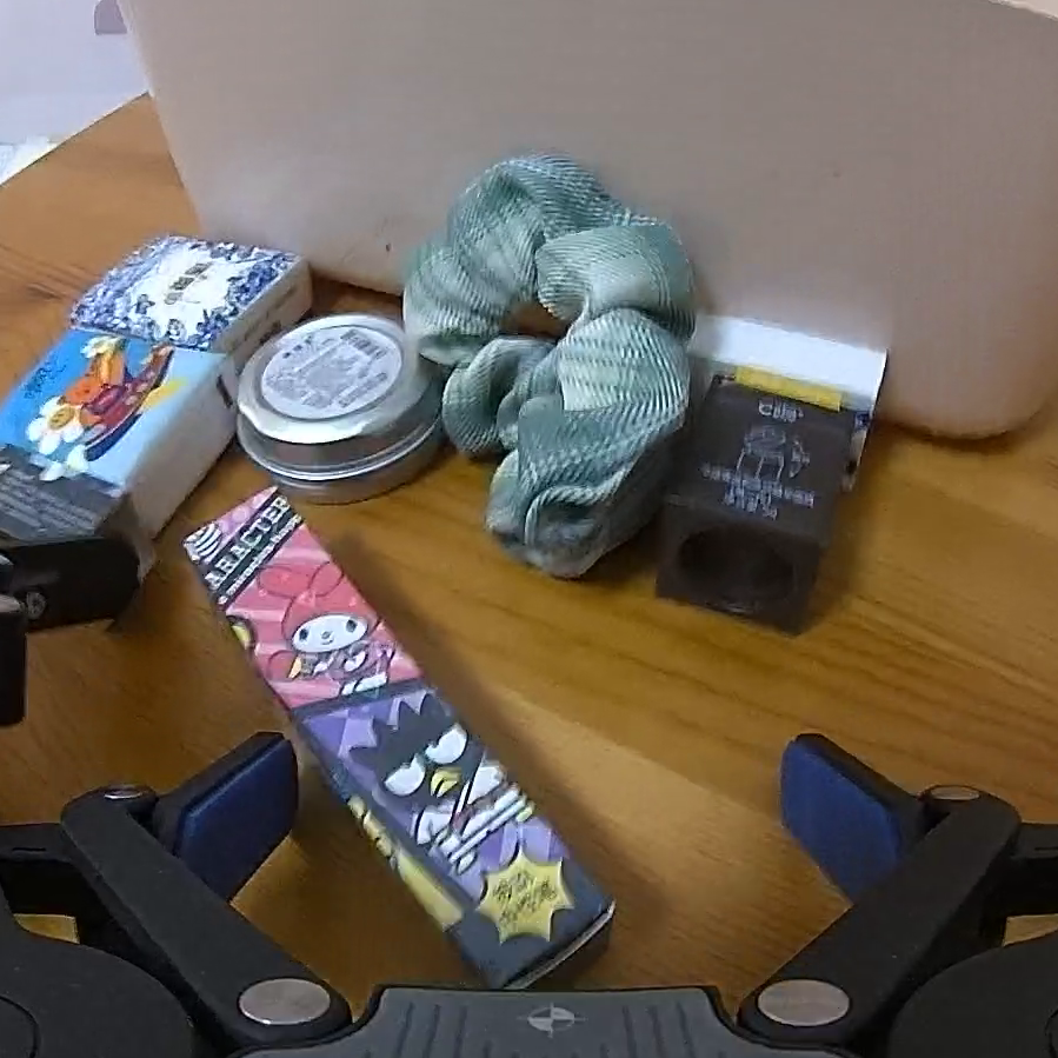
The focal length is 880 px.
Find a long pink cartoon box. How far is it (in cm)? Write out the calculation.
Pixel: (403, 729)
Edges: (332, 786), (441, 697)
Size in the image = sqrt((441 - 332)**2 + (786 - 697)**2) = 141 px
Actual size ~ 2.4 cm
Distance from the camera = focal length * actual size / size in the image = 880 * 2.4 / 141 = 15.0 cm
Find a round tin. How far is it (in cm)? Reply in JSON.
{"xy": [338, 400], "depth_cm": 20.1}
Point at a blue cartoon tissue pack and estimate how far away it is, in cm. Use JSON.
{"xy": [102, 400], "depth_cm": 20.3}
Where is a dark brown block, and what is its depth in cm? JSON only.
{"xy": [750, 499], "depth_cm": 16.3}
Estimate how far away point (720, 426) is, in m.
0.175
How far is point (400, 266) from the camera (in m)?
0.232
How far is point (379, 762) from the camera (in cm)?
14.0
